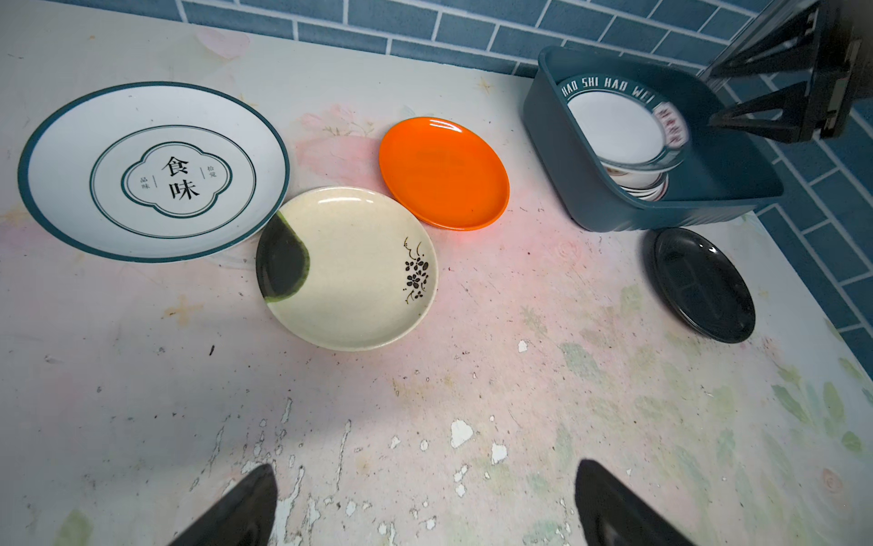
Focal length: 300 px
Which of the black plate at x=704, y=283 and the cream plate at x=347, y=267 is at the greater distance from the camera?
the black plate

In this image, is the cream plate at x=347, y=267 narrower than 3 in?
no

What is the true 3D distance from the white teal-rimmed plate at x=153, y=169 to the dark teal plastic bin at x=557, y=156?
16.5 in

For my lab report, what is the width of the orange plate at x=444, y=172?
6.0 in

